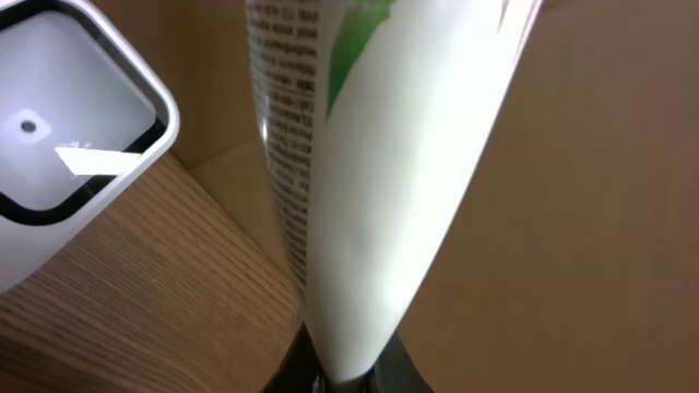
> Seen from the camera, which is farther off, the surface at <577, 109> or the surface at <233, 344>?
the surface at <233, 344>
> How far into the scene is the surface at <186, 323>, counting from the camera?
25.5 cm
> Using depth, how far is the surface at <233, 344> from the surface at <577, 109>?
31.4 cm
